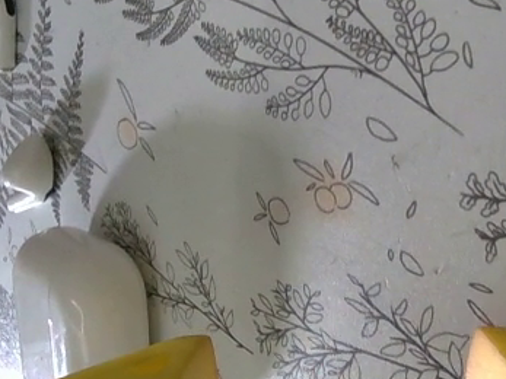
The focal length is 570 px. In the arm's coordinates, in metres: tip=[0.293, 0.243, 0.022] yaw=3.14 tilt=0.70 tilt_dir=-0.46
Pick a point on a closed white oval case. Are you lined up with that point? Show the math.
Closed white oval case: at (80, 305)
Going straight down, the gripper lands at: (389, 330)
Error right in the picture ~ -0.074 m
Error up in the picture ~ -0.008 m, ignoring height (the point only appears above the landing spot because of the viewpoint)
Picture right, in the arm's axes = (cos(yaw), sin(yaw)) = (cos(3.14), sin(3.14)) = (-1.000, 0.002)
Picture up, in the arm's axes = (-sin(yaw), cos(yaw)) = (-0.002, -1.000)
Move = error right * picture right + error up * picture up = -0.074 * (-1.000, 0.002) + (-0.008) * (-0.002, -1.000) = (0.074, 0.008) m
Goal = tip + move = (0.293, 0.243) + (0.074, 0.008) = (0.367, 0.251) m
Length of the move = sqrt(0.074**2 + 0.008**2) = 0.074 m
Lined up (within 0.02 m)? 0.074 >= 0.02, so no
